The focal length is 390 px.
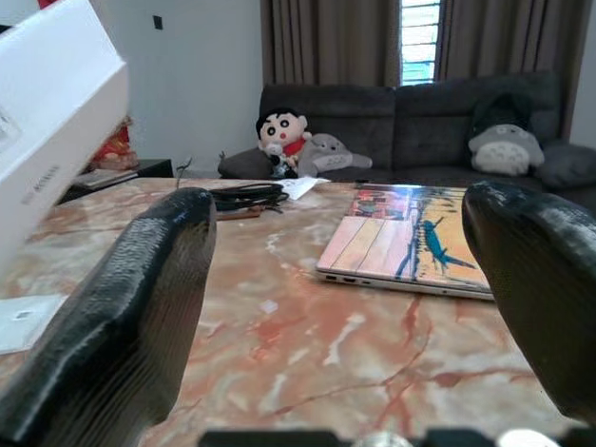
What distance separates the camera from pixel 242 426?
262mm

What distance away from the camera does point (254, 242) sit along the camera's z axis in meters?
0.555

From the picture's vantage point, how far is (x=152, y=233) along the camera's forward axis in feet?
0.221

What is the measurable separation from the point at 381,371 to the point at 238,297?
177 millimetres

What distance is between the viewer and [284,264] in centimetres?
48.1

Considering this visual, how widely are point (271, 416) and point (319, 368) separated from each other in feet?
0.187

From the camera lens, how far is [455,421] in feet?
0.843

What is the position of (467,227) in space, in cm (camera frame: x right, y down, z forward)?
(4.4, 0.1, 10.2)

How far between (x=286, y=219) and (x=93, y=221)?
35.5 cm

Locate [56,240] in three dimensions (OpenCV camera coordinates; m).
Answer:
(-0.387, 0.027, 0.617)

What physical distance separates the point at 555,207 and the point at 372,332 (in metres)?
0.296

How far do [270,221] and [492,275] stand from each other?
0.548 m

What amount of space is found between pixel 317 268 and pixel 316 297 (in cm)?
3.5

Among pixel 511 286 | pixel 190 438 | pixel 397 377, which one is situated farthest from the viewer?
pixel 397 377

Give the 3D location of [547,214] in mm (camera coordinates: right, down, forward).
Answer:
(46, -2, 70)

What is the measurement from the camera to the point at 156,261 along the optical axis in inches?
2.48

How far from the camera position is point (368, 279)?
1.351 ft

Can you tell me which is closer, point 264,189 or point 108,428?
point 108,428

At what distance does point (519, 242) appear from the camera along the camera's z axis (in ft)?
0.249

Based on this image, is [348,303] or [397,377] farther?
[348,303]

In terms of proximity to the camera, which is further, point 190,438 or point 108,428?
point 190,438

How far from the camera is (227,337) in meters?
0.352

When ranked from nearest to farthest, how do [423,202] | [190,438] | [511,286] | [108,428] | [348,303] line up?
[108,428], [511,286], [190,438], [348,303], [423,202]
